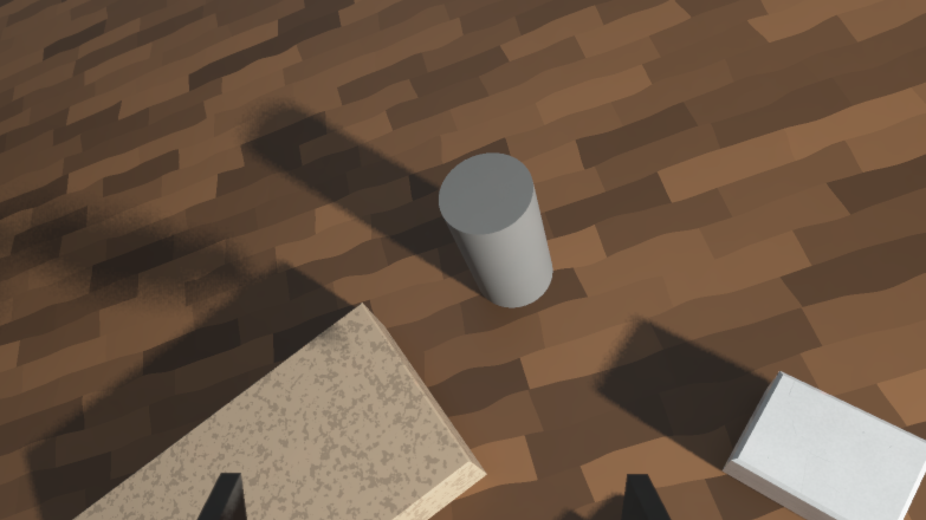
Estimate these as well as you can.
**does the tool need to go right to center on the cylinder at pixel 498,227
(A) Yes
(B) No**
(A)

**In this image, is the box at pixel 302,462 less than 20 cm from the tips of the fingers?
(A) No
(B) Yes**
(B)

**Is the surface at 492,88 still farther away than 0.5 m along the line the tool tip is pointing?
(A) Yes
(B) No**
(B)

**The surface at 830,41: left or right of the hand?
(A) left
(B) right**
(B)

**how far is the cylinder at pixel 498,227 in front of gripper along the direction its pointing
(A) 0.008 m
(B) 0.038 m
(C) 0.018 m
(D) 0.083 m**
(D)

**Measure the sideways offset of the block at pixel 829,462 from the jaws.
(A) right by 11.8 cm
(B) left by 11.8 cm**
(A)

